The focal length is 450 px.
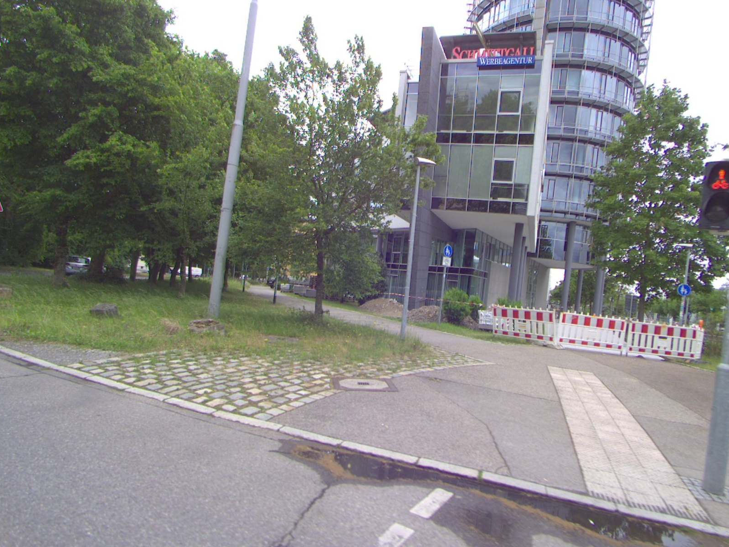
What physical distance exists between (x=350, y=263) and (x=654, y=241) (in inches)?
657

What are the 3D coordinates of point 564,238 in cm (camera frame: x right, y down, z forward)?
(2042, -344, 4480)

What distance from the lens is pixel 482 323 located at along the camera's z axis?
1628 centimetres

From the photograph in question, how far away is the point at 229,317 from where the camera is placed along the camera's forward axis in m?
11.1

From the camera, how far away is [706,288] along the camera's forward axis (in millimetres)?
20381

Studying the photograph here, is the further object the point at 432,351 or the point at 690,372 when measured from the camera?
the point at 690,372

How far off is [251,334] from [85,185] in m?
7.60

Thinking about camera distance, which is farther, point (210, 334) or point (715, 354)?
point (715, 354)

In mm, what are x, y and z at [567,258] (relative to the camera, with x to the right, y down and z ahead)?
(20369, -1432, 43851)

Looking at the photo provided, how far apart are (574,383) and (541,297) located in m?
50.5

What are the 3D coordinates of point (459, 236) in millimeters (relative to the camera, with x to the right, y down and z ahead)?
(7193, -2623, 33359)

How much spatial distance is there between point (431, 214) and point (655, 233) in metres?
11.8

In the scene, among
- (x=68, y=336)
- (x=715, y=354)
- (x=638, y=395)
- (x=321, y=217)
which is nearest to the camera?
(x=638, y=395)

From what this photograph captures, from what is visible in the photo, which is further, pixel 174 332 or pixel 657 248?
pixel 657 248

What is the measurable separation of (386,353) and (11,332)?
6.17m

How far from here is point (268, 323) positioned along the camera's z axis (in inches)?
432

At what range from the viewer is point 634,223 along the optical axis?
19.6 m

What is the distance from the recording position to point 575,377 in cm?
793

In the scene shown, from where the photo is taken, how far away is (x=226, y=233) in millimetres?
10706

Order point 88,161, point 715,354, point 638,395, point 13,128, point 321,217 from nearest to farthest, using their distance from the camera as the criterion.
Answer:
point 638,395 → point 321,217 → point 88,161 → point 13,128 → point 715,354

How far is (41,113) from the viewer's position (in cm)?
1320

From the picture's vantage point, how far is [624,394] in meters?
6.84

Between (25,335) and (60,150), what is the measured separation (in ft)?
25.2
